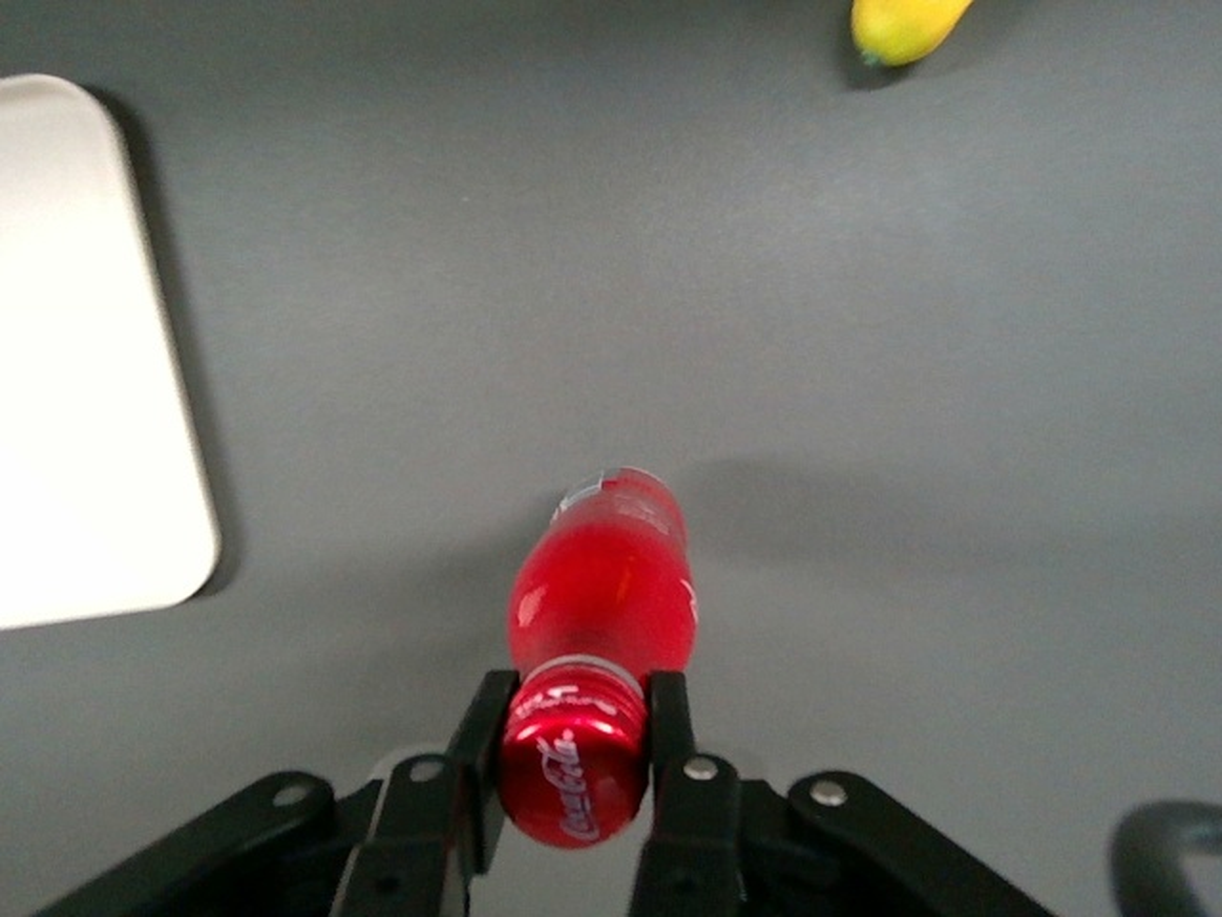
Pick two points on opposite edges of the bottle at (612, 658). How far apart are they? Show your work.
Physical size ≈ 3.9 cm
Edge pixels: (509, 652), (685, 663)
Size in the image = sqrt((685 - 509)^2 + (663 - 652)^2) = 176 px
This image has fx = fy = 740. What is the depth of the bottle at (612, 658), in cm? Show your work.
Distance from the camera = focal length * physical size / size in the image = 740 * 3.9 / 176 = 16.4 cm
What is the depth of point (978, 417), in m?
0.360
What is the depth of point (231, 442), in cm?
37.7
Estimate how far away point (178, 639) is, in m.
0.395
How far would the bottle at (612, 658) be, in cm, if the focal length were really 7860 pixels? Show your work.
Distance from the camera = focal length * physical size / size in the image = 7860 * 3.9 / 176 = 174.2 cm
